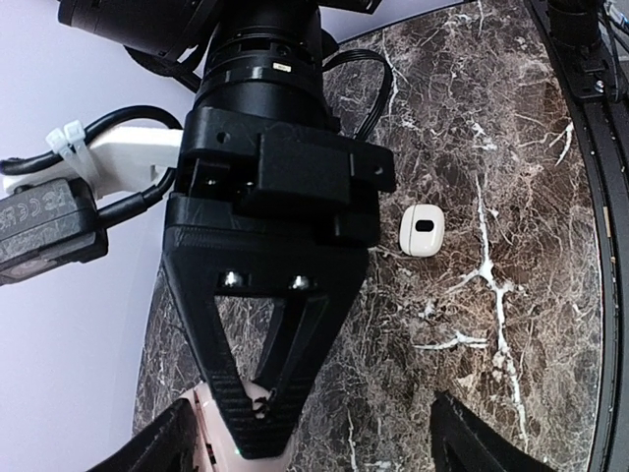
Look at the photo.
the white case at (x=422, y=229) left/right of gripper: right
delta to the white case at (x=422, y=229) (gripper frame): right 0.111 m / down 0.037 m / forward 0.235 m
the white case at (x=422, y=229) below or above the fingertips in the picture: above
